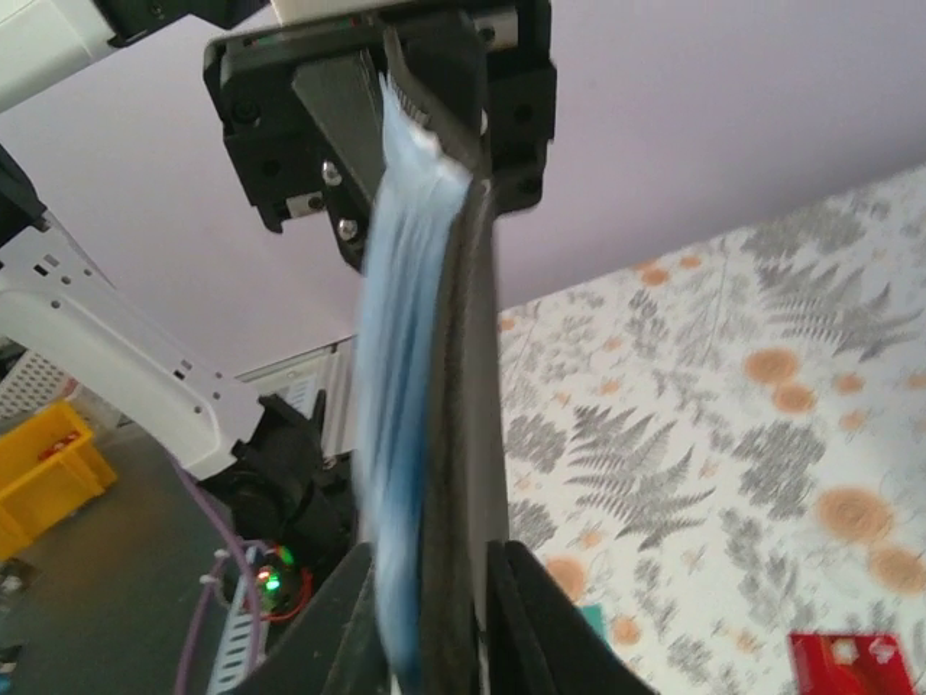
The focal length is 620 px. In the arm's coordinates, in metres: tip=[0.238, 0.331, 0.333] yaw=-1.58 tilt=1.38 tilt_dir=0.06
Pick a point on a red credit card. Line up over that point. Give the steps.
Red credit card: at (848, 665)
Spot straight below the gripper: below the image
Gap right in the image ≈ 0.109 m
Gap up in the image ≈ 0.114 m
Image right, in the arm's axes = (cos(yaw), sin(yaw)) = (cos(-1.58), sin(-1.58)) = (-0.009, -1.000)
Image up, in the arm's axes = (-sin(yaw), cos(yaw)) = (1.000, -0.009)
Move = gap right * image right + gap up * image up = 0.109 * (-0.009, -1.000) + 0.114 * (1.000, -0.009) = (0.113, -0.110) m
New position = tip + move = (0.238, 0.331) + (0.113, -0.110) = (0.351, 0.221) m
Distance to move = sqrt(0.113^2 + (-0.110)^2) = 0.158 m
Lined up already (within 0.02 m)? 0.158 >= 0.02, so no
